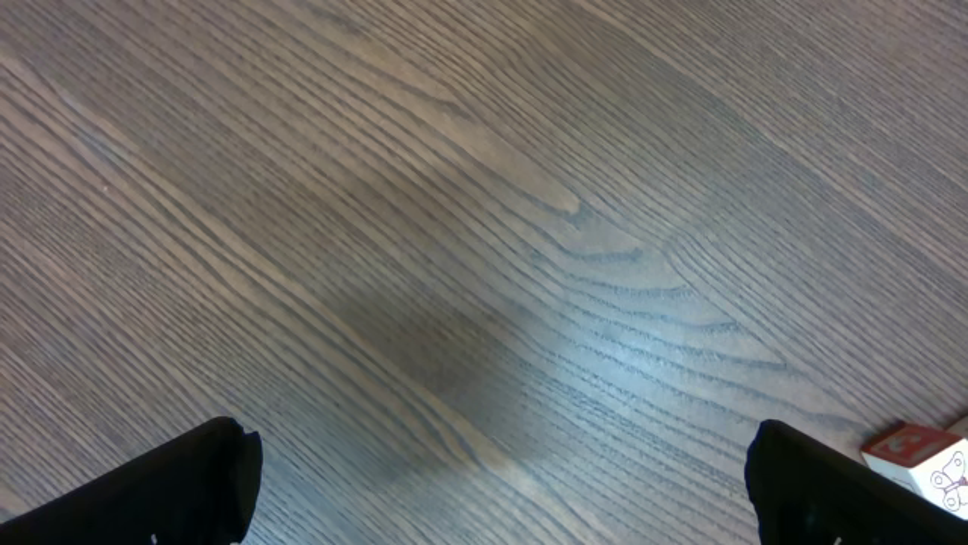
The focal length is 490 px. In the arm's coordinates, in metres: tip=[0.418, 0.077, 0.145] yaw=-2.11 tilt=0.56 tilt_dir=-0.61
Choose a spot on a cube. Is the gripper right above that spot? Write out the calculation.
Cube: pixel (915, 454)
Going straight down, the gripper lands at: (469, 370)
Gap right in the picture ~ 0.206 m
Gap up in the picture ~ -0.034 m
Picture right, in the arm's axes = (cos(yaw), sin(yaw)) = (cos(-2.11), sin(-2.11)) = (-0.513, -0.858)
Picture up, in the arm's axes = (-sin(yaw), cos(yaw)) = (0.858, -0.513)
Move = gap right * picture right + gap up * picture up = 0.206 * (-0.513, -0.858) + (-0.034) * (0.858, -0.513) = (-0.135, -0.159) m
New position = tip + move = (0.418, 0.077) + (-0.135, -0.159) = (0.283, -0.082) m
Length of the move = sqrt((-0.135)**2 + (-0.159)**2) = 0.209 m
Lined up (within 0.02 m)? 0.209 >= 0.02, so no
